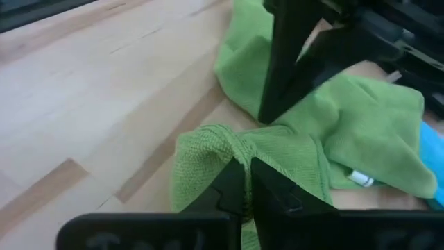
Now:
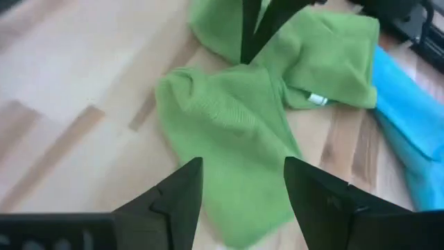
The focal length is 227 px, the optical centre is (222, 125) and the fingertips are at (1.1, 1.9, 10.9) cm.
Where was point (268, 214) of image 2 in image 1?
out of view
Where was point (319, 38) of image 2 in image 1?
[361, 105]
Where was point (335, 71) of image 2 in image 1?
[385, 147]
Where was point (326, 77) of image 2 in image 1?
[373, 153]
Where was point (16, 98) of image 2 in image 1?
out of view
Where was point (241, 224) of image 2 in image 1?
out of view
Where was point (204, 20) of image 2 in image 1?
[231, 68]
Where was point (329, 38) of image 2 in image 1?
[372, 106]
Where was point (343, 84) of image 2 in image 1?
[394, 164]
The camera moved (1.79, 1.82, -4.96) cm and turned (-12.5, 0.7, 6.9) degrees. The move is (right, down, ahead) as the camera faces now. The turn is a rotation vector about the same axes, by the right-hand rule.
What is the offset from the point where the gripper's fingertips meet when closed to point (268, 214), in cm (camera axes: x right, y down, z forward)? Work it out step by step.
Same point in image 1: out of view, so can't triangulate
Depth ≈ 19.8 cm
Right of the camera = (x - centre x) × depth / focal length = (268 - 222) × 19.8 / 227 = 4.0 cm
Down from the camera = (y - centre y) × depth / focal length = (214 - 125) × 19.8 / 227 = 7.8 cm
From the fingertips = (right, down, depth) - fingertips = (4.0, 7.8, 19.8) - (1.1, 1.9, 10.9) = (2.9, 5.9, 8.9) cm
Would the fingertips close on that exact spot? no
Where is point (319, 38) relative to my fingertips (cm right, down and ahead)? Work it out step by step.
Same point in image 1: (361, 105)
Lens distortion: small
With the camera's turn undone = (361, 105) rotated by (12.5, -0.7, -6.9) degrees = (358, 36)
Shift in x = 358 - 319 = 39 px
Pixels from centre = 358 - 222 = 136 px
Depth = (focal length × move right - pixels from centre × move ahead) / shift = (227 × 1.79 - 136 × (-4.96)) / 39 = (406.33 - (-674.56)) / 39 = 1080.89 / 39 = 27.7 cm
Right of the camera ≈ 12.0 cm
Down from the camera ≈ -10.8 cm
From the fingertips = (right, down, depth) - fingertips = (12.0, -10.8, 27.7) - (1.1, 1.9, 10.9) = (10.9, -12.7, 16.8) cm
Would the fingertips close on that exact spot? no
